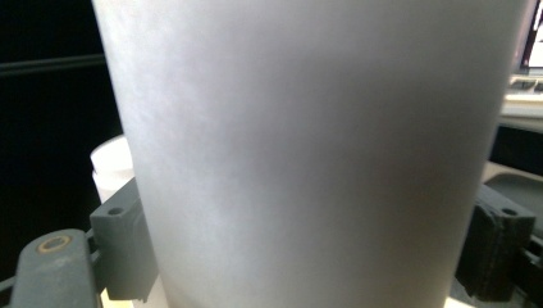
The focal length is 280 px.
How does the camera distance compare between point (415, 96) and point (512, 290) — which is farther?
point (512, 290)

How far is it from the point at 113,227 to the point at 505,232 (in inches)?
3.62

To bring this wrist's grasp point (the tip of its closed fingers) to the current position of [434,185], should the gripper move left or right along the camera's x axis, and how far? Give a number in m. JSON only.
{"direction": "right", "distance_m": 0.020}

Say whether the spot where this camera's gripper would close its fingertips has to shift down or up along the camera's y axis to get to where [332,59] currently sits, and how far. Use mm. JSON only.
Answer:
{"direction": "up", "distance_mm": 20}

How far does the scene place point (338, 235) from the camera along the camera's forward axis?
49 mm

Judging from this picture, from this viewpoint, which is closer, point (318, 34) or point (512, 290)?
point (318, 34)

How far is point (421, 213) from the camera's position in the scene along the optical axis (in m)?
0.050

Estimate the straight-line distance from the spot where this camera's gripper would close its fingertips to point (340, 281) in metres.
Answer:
0.062

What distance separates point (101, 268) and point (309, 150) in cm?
6.1

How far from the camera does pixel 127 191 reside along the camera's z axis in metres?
0.076

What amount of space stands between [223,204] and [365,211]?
0.025 meters

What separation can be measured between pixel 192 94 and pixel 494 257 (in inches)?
3.07

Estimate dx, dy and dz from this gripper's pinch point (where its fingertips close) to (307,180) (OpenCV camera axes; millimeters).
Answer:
(-3, -2, -67)

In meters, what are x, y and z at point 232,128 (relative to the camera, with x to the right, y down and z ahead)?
(-0.006, -0.004, 0.044)

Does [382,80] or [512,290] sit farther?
[512,290]

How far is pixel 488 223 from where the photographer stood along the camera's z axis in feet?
0.217

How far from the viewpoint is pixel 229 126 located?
0.044 meters

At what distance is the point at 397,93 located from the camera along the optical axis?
0.133 ft

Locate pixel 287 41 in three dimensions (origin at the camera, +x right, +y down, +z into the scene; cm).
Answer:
(0.2, -1.5, 3.8)

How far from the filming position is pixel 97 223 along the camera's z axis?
66mm

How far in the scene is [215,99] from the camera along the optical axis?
0.043m

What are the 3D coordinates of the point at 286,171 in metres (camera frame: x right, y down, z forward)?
(0.002, 0.003, 0.045)

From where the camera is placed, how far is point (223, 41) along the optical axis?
0.129 ft

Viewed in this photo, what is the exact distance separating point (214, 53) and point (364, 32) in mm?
21
